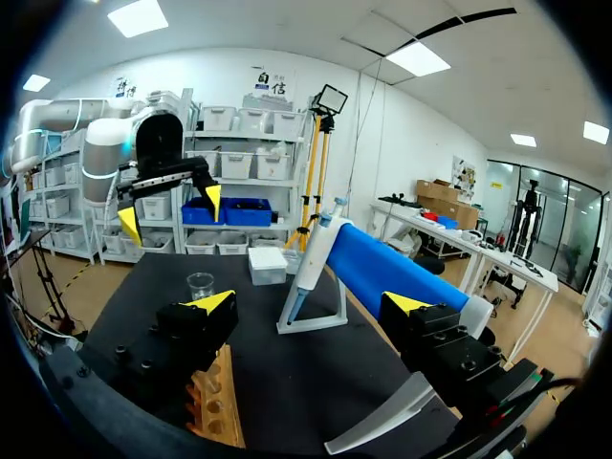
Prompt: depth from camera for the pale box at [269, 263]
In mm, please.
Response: 572 millimeters

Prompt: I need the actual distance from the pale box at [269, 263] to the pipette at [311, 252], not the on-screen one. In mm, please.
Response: 319 millimeters

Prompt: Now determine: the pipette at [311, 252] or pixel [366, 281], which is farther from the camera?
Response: The pipette at [311, 252]

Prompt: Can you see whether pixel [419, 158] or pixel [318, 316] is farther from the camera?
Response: Pixel [419, 158]

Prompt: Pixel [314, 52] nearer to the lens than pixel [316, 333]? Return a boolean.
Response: False

